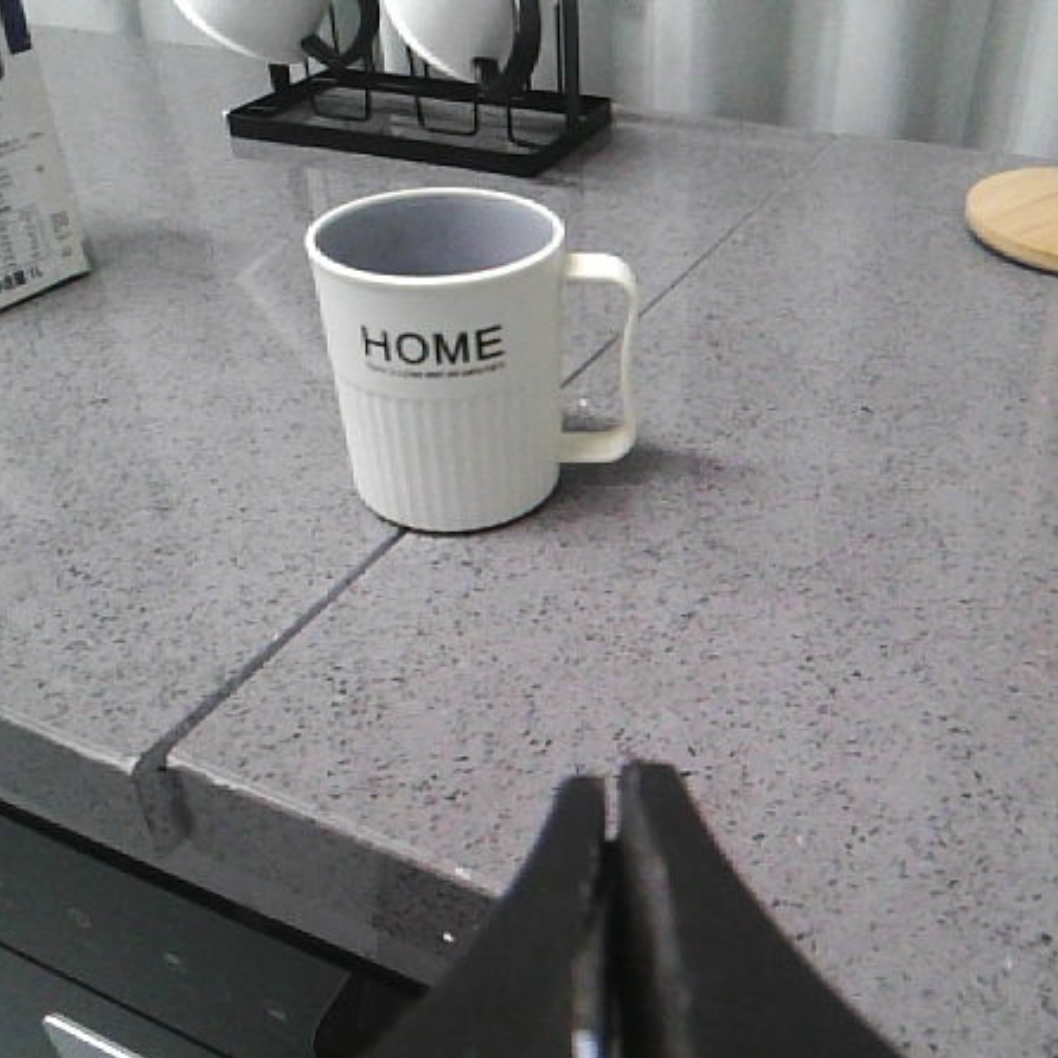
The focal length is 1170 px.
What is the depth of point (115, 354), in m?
0.517
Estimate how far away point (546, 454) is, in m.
0.406
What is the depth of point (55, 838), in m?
0.423
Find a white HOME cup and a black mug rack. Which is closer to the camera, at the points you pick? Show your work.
White HOME cup: at (442, 283), depth ≈ 34.3 cm
Black mug rack: at (342, 100), depth ≈ 80.4 cm
Comparison: 34.3 < 80.4
Answer: white HOME cup
